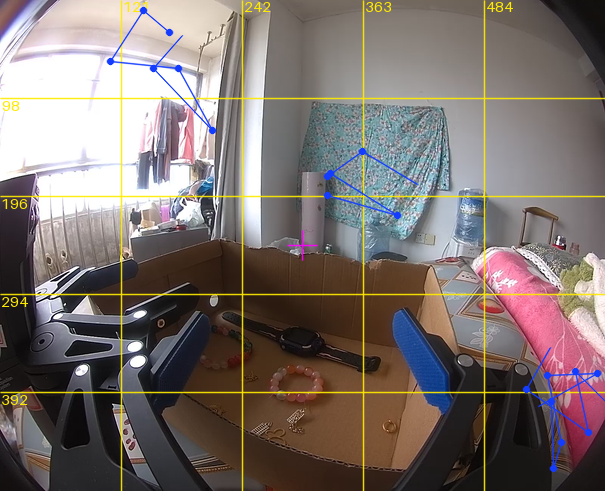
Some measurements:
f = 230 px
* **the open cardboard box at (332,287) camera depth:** 33 cm
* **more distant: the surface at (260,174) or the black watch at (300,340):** the surface at (260,174)
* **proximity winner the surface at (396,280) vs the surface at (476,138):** the surface at (396,280)
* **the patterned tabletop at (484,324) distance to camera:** 30 cm
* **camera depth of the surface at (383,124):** 203 cm
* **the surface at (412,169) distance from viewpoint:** 202 cm
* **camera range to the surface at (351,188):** 239 cm
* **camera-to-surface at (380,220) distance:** 231 cm
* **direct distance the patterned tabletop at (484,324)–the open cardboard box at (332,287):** 29 cm
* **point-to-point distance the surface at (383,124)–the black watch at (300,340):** 241 cm
